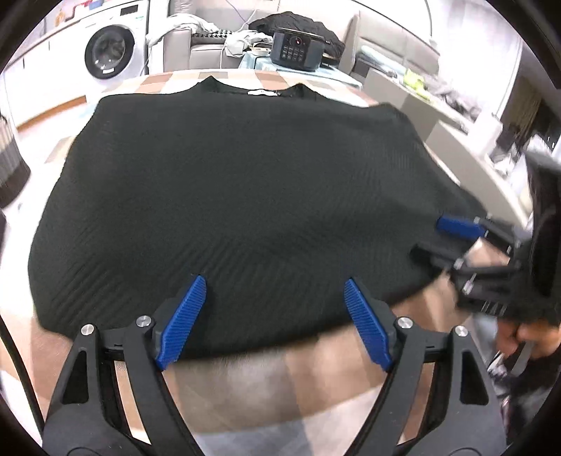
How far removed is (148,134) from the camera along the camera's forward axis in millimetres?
221

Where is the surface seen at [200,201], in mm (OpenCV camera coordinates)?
(-63, -17, 176)

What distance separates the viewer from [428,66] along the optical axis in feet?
7.14

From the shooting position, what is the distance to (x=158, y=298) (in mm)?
122

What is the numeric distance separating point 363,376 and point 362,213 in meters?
0.15

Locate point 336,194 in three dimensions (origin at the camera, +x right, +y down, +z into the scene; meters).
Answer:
(0.063, -0.027, 0.213)

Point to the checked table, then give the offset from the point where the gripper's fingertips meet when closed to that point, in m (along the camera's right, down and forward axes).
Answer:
[245,372], offset (-0.018, 0.059, -0.020)

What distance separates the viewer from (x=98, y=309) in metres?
0.10

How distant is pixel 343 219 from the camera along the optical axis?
0.633ft

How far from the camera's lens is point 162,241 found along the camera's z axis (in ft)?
0.48

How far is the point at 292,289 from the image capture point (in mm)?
146

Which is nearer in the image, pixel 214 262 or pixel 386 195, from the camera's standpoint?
pixel 214 262

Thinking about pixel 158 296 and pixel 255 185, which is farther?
pixel 255 185

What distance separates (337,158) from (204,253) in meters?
0.20

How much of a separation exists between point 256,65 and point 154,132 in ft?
4.07

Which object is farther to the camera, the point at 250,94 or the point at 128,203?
the point at 250,94

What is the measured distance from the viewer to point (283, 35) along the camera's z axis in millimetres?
867

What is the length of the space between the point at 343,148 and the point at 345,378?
271 mm
